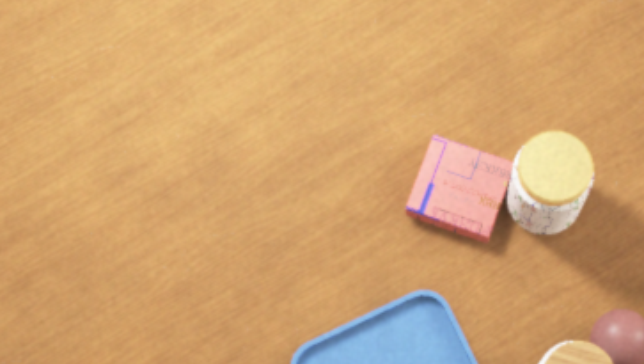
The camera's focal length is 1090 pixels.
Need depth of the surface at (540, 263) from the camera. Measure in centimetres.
100.6
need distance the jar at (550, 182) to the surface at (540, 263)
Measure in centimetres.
12.0
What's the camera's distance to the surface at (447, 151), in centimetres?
101.8
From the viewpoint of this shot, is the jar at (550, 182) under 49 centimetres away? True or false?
false
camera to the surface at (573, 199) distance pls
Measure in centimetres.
91.3
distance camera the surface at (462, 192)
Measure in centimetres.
100.6
